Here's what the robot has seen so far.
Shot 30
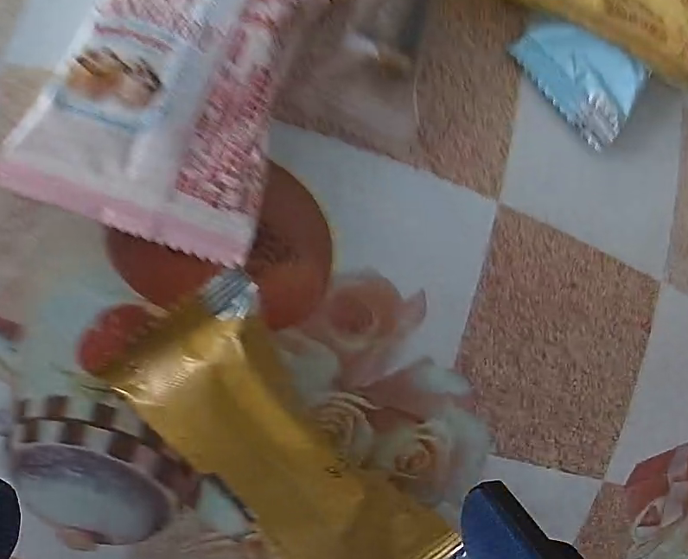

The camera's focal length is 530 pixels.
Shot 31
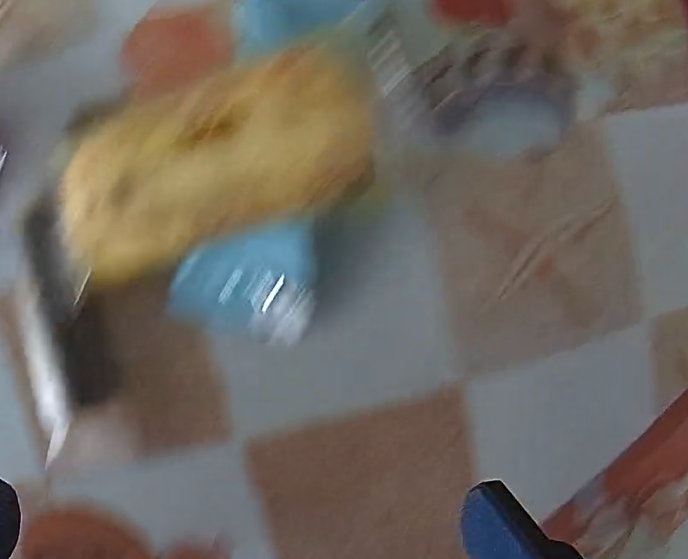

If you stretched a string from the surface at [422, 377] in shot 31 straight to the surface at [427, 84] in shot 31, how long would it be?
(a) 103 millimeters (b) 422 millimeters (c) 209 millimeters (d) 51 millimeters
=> a
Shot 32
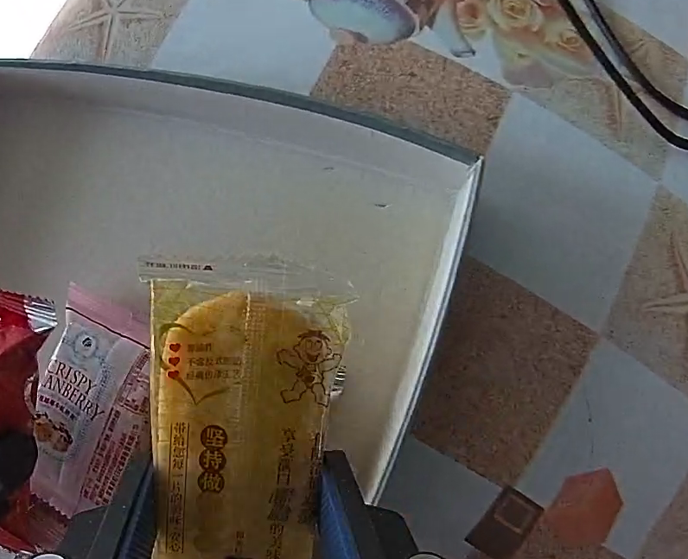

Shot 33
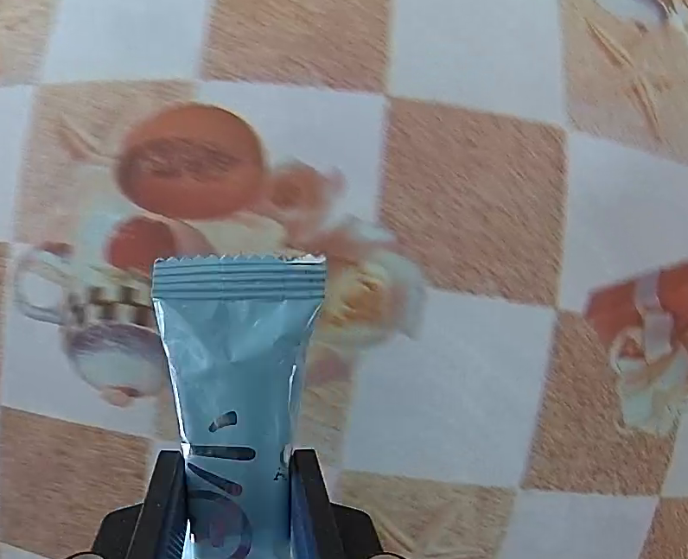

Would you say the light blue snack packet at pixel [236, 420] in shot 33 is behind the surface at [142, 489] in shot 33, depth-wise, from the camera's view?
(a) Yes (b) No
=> b
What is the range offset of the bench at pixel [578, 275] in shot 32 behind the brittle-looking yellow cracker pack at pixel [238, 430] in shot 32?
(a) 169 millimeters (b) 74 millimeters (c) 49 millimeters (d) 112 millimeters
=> b
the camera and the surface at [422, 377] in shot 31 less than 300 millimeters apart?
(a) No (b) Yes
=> b
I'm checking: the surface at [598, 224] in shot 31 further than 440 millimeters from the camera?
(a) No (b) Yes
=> a
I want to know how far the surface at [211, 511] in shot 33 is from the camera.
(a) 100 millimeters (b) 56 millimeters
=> a
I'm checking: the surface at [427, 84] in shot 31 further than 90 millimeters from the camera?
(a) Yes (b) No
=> a
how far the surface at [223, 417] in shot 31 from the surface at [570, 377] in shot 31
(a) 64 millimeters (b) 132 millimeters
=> b
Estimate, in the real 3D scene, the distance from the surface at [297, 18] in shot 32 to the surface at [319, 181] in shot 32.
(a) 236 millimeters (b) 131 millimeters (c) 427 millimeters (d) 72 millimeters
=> d
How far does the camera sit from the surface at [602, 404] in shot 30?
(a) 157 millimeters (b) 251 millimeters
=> a
